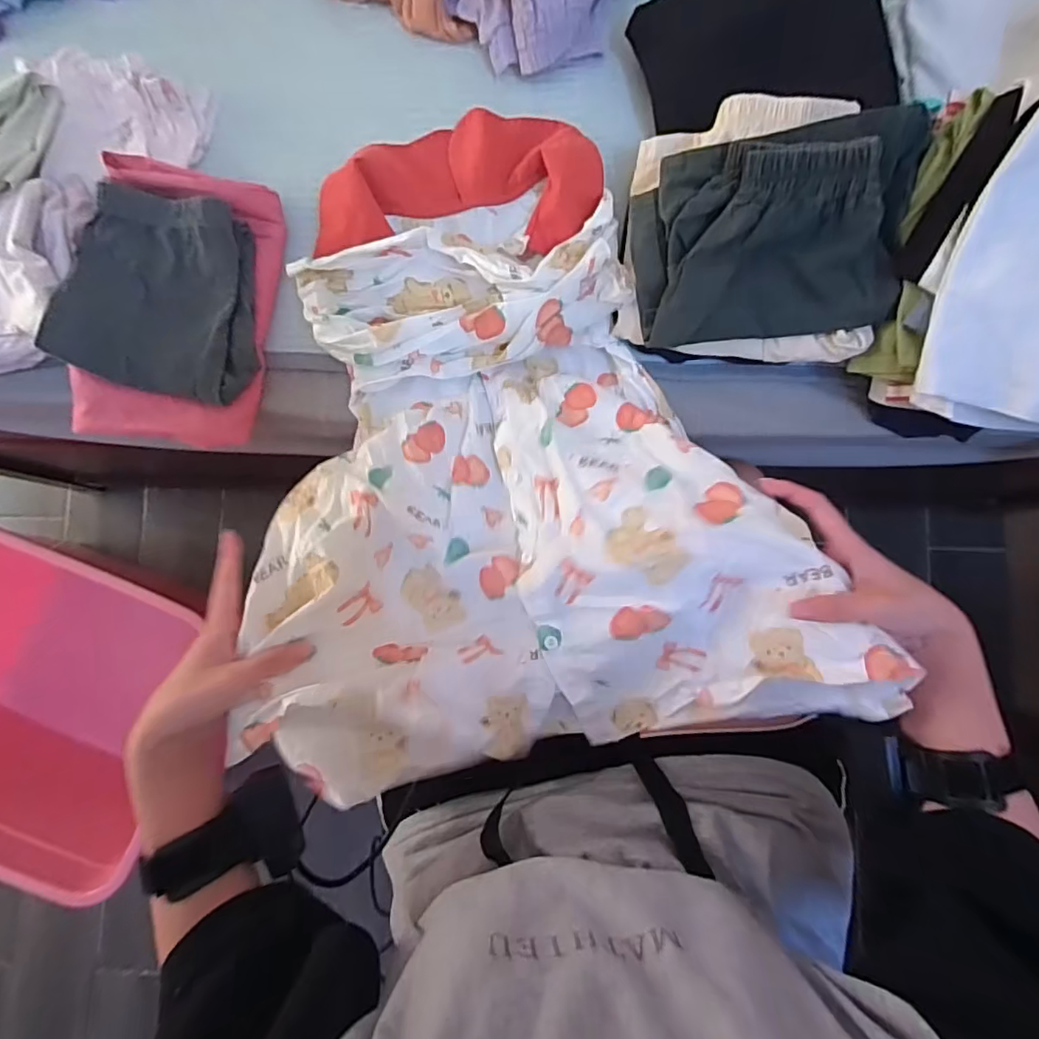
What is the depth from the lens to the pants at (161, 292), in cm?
50.4
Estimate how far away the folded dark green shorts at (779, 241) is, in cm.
44.7
